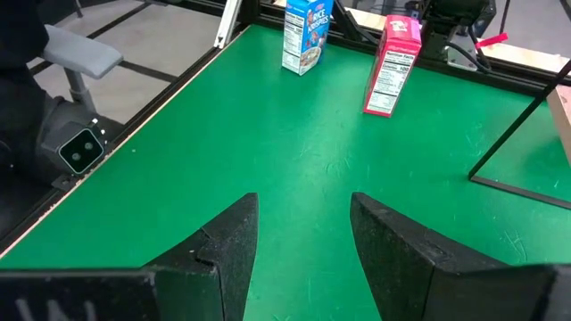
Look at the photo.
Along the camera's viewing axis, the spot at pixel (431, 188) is 14.2 inches out.
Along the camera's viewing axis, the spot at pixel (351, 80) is 19.6 inches out.
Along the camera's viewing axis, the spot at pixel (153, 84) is 67.8 inches out.
